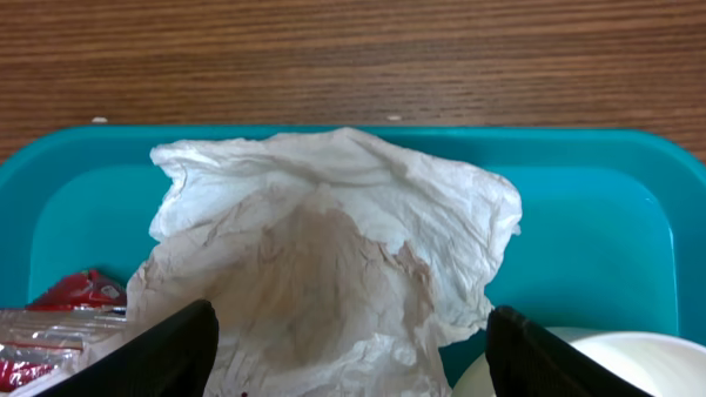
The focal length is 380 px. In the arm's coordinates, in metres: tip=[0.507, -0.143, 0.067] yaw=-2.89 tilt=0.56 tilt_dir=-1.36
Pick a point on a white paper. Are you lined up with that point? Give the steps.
White paper: at (335, 233)
Spot straight below the gripper: (347, 297)
Offset right in the image ≈ -0.005 m
Offset up in the image ≈ 0.021 m
Image right, in the arm's axes = (cos(yaw), sin(yaw)) = (cos(-2.89), sin(-2.89)) = (-0.969, -0.249)
Image up, in the arm's axes = (-sin(yaw), cos(yaw)) = (0.249, -0.969)
Move = offset right · image right + offset up · image up = -0.005 · (-0.969, -0.249) + 0.021 · (0.249, -0.969) = (0.010, -0.019) m
Goal = tip + move = (0.507, -0.143) + (0.010, -0.019) = (0.517, -0.162) m
Distance to move = √(0.010² + (-0.019)²) = 0.021 m
Lined up (within 0.02 m)? 0.021 ≥ 0.02, so no
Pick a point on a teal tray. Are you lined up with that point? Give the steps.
Teal tray: at (617, 260)
Spot straight below the gripper: (347, 297)
Offset right in the image ≈ 0.115 m
Offset up in the image ≈ 0.011 m
Image right, in the arm's axes = (cos(yaw), sin(yaw)) = (cos(-2.89), sin(-2.89)) = (-0.969, -0.249)
Image up, in the arm's axes = (-sin(yaw), cos(yaw)) = (0.249, -0.969)
Move = offset right · image right + offset up · image up = 0.115 · (-0.969, -0.249) + 0.011 · (0.249, -0.969) = (-0.109, -0.039) m
Goal = tip + move = (0.507, -0.143) + (-0.109, -0.039) = (0.398, -0.182) m
Distance to move = √((-0.109)² + (-0.039)²) = 0.116 m
Lined up (within 0.02 m)? 0.116 ≥ 0.02, so no
